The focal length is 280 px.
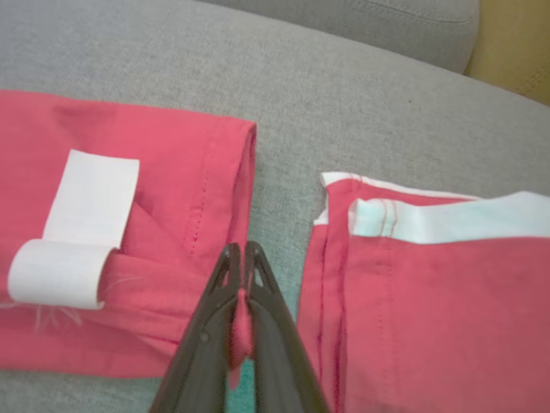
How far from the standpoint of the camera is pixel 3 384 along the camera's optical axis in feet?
0.273

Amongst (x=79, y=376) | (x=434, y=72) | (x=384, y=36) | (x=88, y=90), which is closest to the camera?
(x=79, y=376)

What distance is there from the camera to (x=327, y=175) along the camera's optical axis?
0.145 metres

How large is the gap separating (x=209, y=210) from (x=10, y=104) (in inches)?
4.05

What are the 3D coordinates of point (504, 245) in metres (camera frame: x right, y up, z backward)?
(0.081, -0.014, -0.108)

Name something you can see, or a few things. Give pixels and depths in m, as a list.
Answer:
- white label (84, 229): 0.092 m

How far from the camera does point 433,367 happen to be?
97 millimetres

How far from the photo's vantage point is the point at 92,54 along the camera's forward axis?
159 mm

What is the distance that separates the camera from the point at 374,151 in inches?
6.71

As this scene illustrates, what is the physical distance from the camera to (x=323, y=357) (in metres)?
0.108

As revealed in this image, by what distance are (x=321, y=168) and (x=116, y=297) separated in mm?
114

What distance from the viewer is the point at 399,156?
0.173 metres

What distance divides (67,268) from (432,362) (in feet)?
0.399

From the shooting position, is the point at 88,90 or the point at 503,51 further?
the point at 503,51

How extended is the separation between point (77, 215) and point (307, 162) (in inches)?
4.31

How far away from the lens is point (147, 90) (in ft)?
0.502

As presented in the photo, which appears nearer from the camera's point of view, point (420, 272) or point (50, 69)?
point (420, 272)

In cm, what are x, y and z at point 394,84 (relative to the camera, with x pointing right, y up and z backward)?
(8.1, 8.3, -21.1)
